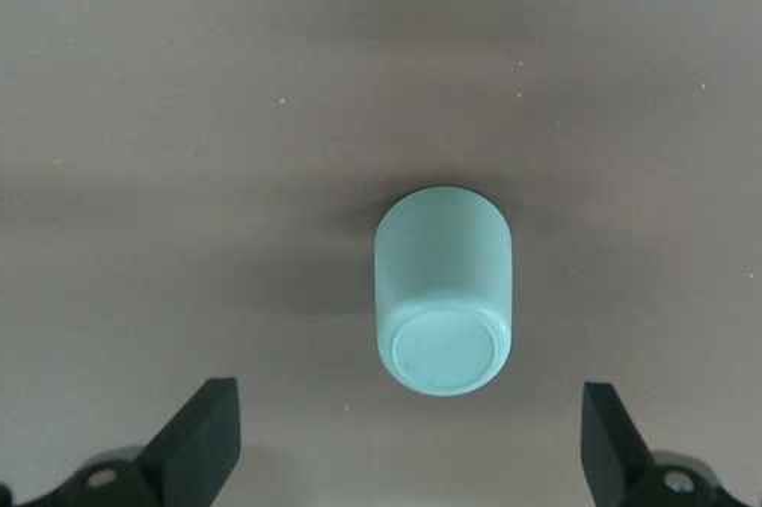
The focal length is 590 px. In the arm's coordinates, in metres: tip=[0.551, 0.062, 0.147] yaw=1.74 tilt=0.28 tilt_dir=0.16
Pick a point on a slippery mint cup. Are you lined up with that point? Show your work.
Slippery mint cup: at (442, 288)
Where the gripper would land: (430, 192)
Gap right in the picture ≈ 0.007 m
Gap up in the picture ≈ -0.013 m
Picture right, in the arm's axes = (cos(yaw), sin(yaw)) = (cos(1.74), sin(1.74)) = (-0.168, 0.986)
Picture up, in the arm's axes = (-sin(yaw), cos(yaw)) = (-0.986, -0.168)
Move = gap right * picture right + gap up * picture up = 0.007 * (-0.168, 0.986) + (-0.013) * (-0.986, -0.168) = (0.012, 0.009) m
New position = tip + move = (0.551, 0.062) + (0.012, 0.009) = (0.563, 0.071) m
Length of the move = sqrt(0.012^2 + 0.009^2) = 0.015 m
Lined up (within 0.02 m)? 0.015 < 0.02, so yes
